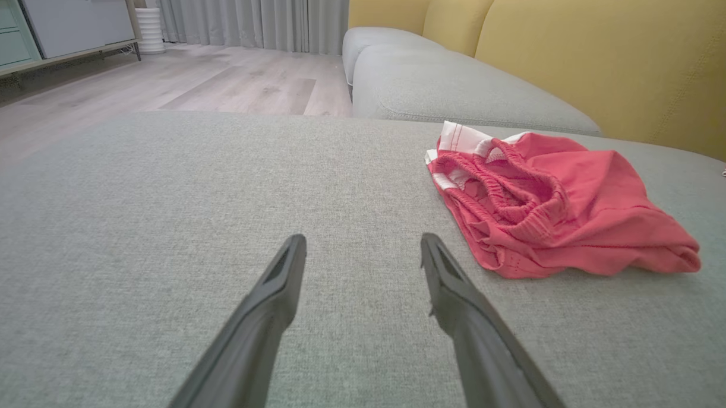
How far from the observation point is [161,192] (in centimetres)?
22.5

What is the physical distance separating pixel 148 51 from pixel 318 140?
319.6 centimetres

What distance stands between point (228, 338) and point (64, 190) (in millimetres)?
268

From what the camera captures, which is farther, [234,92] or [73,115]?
[234,92]

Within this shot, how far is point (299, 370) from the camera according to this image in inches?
5.20

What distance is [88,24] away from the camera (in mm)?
1790

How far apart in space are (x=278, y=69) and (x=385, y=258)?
2.63 metres

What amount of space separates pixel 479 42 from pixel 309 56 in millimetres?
2138

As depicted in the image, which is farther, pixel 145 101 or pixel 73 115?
pixel 145 101

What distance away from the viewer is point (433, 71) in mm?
838

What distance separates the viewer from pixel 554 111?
0.67 metres

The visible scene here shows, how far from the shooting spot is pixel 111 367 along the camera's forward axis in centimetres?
12.5

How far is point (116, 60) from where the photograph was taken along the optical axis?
2.31m

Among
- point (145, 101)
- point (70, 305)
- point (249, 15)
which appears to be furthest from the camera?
point (249, 15)

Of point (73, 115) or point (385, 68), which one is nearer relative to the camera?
point (385, 68)

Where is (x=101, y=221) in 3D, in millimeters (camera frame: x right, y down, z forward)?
(-182, 12, 195)

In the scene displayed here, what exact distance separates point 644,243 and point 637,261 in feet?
0.04

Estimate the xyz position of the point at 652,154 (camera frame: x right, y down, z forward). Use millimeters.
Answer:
(415, -72, 405)

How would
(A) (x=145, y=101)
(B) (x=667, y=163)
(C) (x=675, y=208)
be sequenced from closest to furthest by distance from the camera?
(C) (x=675, y=208), (B) (x=667, y=163), (A) (x=145, y=101)

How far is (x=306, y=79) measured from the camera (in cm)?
224.4

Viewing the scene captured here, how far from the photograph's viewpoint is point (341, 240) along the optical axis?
195 mm

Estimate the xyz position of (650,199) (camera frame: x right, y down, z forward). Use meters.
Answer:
(0.281, -0.005, 0.274)

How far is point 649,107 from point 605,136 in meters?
0.10
